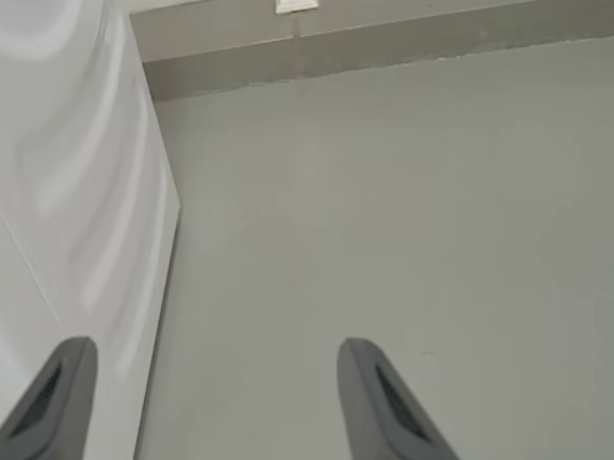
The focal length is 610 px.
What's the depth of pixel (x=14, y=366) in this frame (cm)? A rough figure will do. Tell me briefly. Seen from the camera, pixel (x=14, y=366) lies at a depth of 36 centimeters.
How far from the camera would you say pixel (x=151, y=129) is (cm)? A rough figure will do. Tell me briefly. Looking through the camera, pixel (x=151, y=129) is about 71 centimeters away.
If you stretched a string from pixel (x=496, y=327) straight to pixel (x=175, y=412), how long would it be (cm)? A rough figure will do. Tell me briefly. The straight-line distance between pixel (x=496, y=327) and pixel (x=175, y=412) is 32 centimeters.
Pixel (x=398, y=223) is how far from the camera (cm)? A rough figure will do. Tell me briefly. From the lens, pixel (x=398, y=223) is about 77 centimeters away.
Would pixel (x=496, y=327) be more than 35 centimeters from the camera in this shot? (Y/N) Y
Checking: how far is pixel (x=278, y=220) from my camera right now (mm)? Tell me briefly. In this image, the depth of pixel (x=278, y=220) is roughly 796 millimeters.
